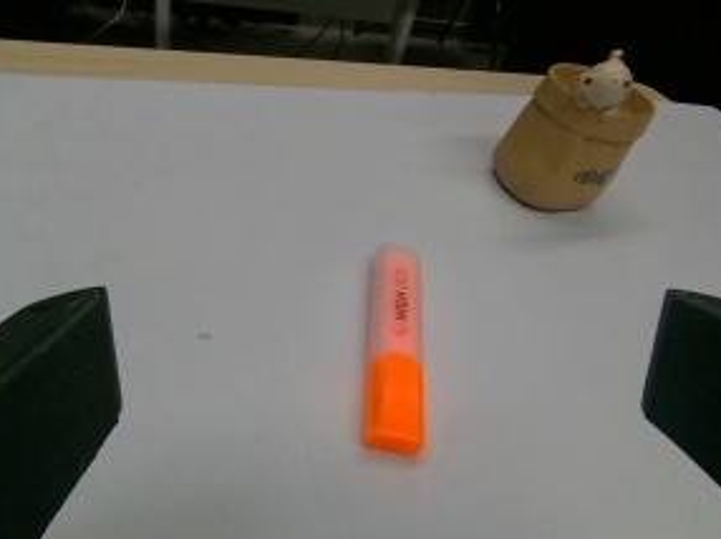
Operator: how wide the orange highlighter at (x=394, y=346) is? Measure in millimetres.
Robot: 23 millimeters
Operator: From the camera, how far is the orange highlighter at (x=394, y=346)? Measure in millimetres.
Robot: 245 millimeters
